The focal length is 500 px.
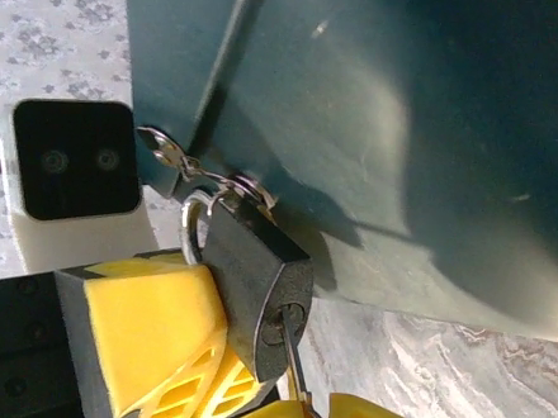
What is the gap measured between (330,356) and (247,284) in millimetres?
255

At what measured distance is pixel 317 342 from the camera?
0.37 metres

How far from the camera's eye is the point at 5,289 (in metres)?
0.16

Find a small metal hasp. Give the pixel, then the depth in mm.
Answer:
(169, 150), 125 mm

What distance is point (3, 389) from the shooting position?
0.15m

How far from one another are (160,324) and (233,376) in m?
0.03

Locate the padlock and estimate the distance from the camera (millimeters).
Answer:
(260,285), 97 millimeters

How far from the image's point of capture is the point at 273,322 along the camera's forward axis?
0.326 ft

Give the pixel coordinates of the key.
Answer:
(297, 375)

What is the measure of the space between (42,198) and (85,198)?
0.01 meters

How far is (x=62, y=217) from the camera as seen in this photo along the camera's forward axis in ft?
0.59

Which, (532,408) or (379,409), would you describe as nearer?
(379,409)

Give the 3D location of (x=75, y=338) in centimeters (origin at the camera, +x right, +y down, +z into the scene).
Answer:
(-5.7, 3.7, 14.0)

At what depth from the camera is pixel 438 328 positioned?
0.22 meters

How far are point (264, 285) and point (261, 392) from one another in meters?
0.07

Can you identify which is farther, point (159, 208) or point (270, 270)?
point (159, 208)

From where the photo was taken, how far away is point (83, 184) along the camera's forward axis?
0.18 m

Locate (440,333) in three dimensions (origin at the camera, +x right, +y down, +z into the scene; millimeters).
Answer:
(72, 56, 215)

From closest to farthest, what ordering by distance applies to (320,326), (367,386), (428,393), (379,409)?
1. (379,409)
2. (428,393)
3. (367,386)
4. (320,326)

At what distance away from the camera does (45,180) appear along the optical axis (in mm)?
177
